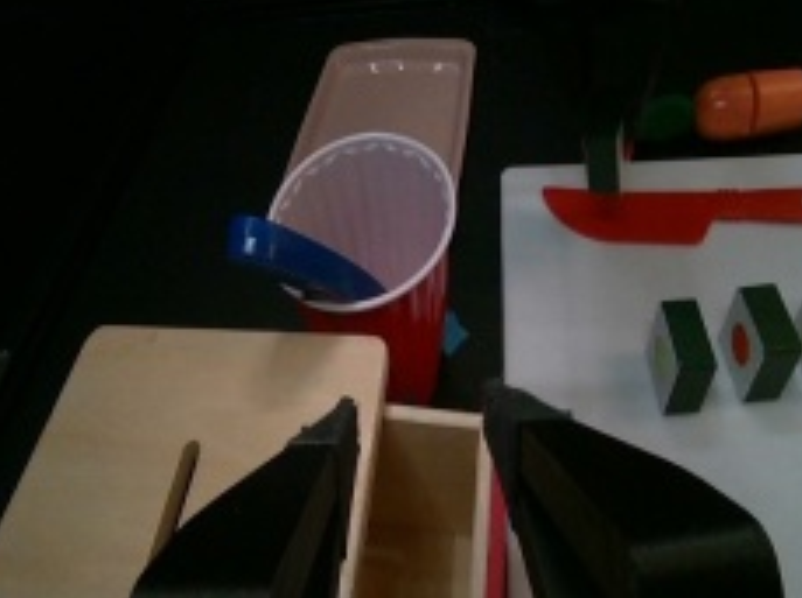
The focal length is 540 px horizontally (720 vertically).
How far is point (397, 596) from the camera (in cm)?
26.3
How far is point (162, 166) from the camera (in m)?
0.486
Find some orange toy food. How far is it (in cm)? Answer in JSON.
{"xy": [758, 103], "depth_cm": 37.9}
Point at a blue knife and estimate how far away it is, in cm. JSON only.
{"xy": [271, 243], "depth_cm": 19.4}
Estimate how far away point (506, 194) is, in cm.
40.6
